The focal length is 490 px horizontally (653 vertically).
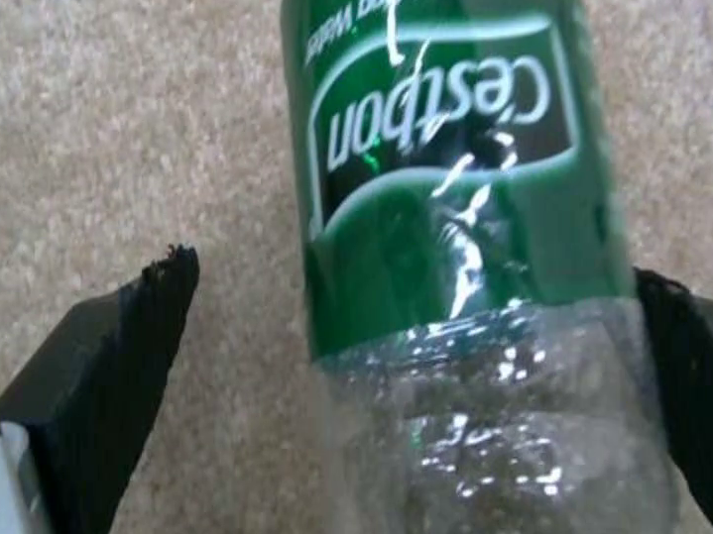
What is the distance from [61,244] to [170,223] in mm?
29

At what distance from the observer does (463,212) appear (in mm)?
83

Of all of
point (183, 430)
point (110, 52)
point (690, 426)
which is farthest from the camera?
point (110, 52)

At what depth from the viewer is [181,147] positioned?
5.63 inches

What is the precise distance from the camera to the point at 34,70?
0.480 feet

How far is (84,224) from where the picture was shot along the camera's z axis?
0.440 ft

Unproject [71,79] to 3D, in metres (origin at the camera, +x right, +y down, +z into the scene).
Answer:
(-0.087, -0.043, 0.146)

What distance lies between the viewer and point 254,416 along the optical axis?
0.406 ft

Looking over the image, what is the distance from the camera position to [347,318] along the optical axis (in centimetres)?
8.9

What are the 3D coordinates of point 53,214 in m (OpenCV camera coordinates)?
(-0.085, -0.011, 0.134)

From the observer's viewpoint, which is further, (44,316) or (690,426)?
(44,316)

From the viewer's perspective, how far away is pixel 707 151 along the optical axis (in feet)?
0.499

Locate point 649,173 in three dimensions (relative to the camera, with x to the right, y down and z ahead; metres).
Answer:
(0.090, -0.022, 0.148)

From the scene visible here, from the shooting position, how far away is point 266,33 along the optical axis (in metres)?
0.155

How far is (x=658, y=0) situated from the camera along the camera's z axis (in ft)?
0.557

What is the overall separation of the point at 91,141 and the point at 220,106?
0.038 metres

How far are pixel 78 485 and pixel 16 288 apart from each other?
75 mm

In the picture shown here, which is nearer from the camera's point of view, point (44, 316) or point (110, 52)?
point (44, 316)

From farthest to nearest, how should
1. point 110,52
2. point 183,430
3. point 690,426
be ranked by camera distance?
point 110,52, point 183,430, point 690,426

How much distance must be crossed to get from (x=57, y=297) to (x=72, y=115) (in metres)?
0.043

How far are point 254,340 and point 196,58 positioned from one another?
2.81 inches
